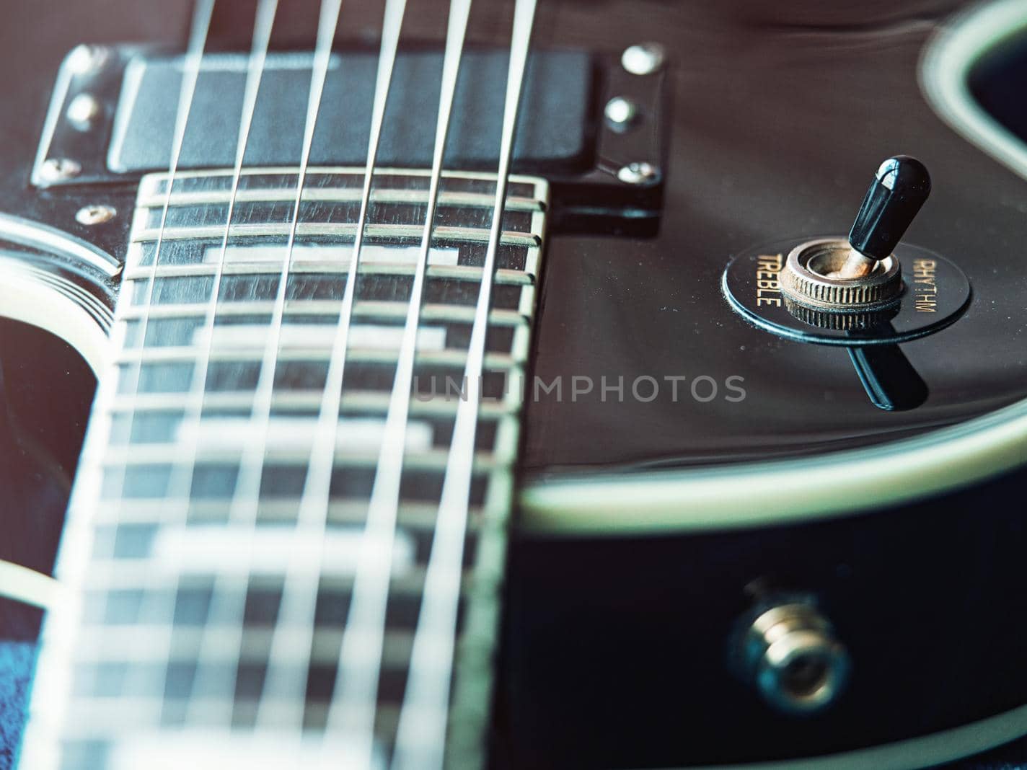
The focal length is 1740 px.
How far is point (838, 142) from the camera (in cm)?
28.3
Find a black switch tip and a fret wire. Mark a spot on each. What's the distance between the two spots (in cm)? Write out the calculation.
Black switch tip: pixel (890, 206), depth: about 23.4 cm
Fret wire: pixel (328, 267), depth: about 24.0 cm
Difference across the image: about 7.7 cm
Depth difference = 24.0 - 23.4 = 0.6 cm
Straight-line distance = sqrt(difference across the image^2 + depth difference^2) = sqrt(7.7^2 + 0.6^2) = 7.7 cm
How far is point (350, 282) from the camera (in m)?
0.23
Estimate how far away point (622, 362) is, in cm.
23.1
